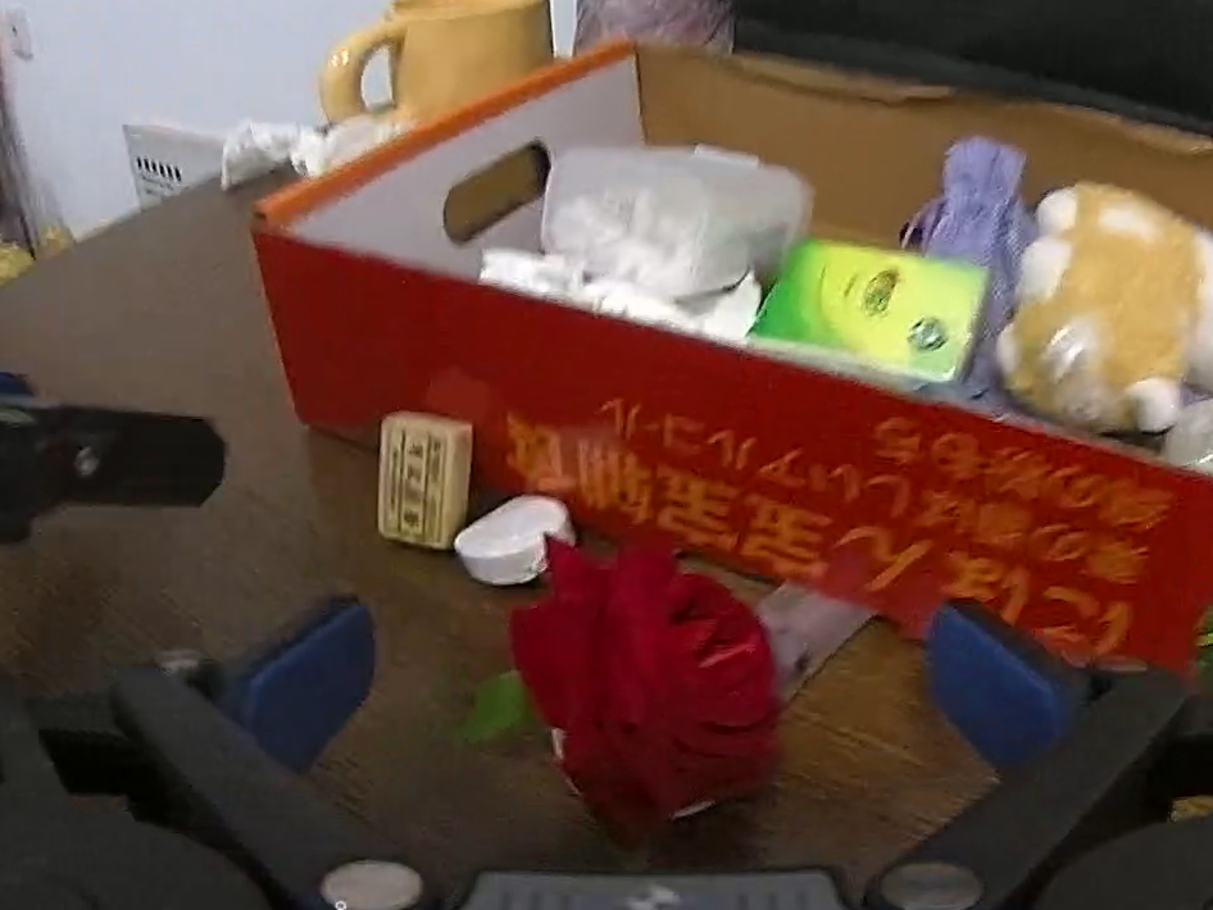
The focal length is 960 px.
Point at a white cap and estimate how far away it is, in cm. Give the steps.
Pixel: (514, 540)
Endpoints: (468, 573), (567, 511)
Span in the image = √((567 − 468)² + (573 − 511)²) = 117 px
Real span ≈ 2.9 cm
Distance from the camera = focal length × real span ÷ span in the image = 960 × 2.9 ÷ 117 = 23.8 cm
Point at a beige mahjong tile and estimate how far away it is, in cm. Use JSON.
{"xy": [422, 479], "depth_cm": 23.8}
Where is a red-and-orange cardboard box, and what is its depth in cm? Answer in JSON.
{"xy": [912, 472], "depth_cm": 18.6}
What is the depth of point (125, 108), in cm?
113.2
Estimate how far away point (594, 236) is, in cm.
30.7
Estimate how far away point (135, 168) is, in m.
1.168
